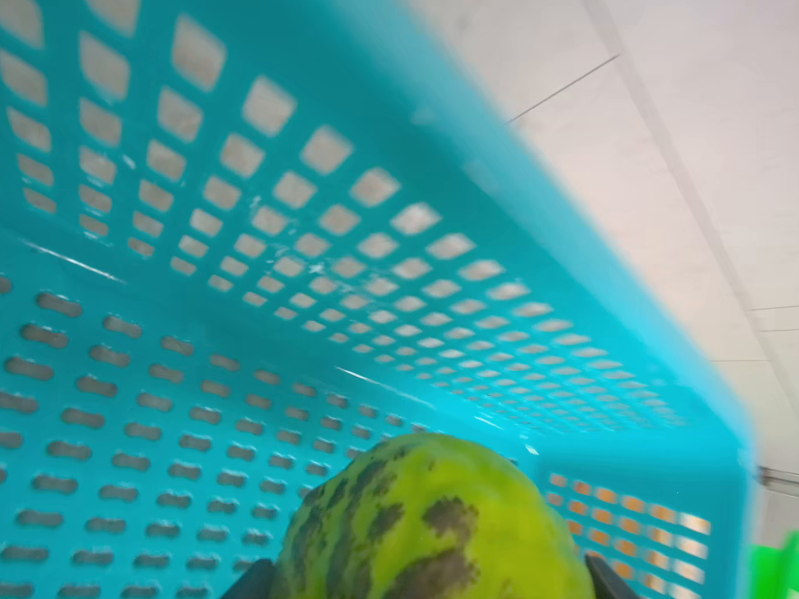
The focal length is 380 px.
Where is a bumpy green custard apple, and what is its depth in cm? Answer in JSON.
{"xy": [434, 578], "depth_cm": 6.0}
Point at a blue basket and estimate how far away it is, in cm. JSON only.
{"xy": [239, 252], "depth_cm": 10.3}
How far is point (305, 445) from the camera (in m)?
0.148
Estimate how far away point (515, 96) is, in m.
0.202
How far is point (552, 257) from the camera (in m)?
0.088
